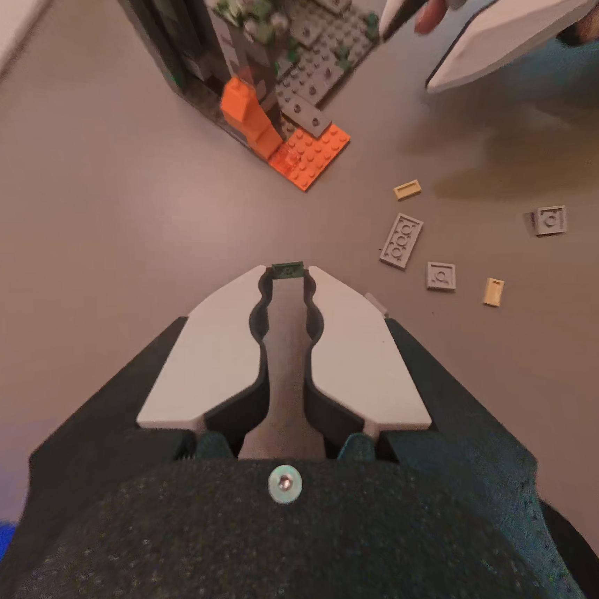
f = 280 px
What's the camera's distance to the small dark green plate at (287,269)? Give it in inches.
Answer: 5.5 in
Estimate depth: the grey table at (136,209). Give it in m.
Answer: 0.190 m
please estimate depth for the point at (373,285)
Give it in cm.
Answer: 18.1 cm
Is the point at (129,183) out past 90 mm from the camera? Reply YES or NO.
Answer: YES
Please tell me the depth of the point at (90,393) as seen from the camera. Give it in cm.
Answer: 18.0 cm
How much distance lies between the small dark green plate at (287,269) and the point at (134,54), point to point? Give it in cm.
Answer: 21.3 cm
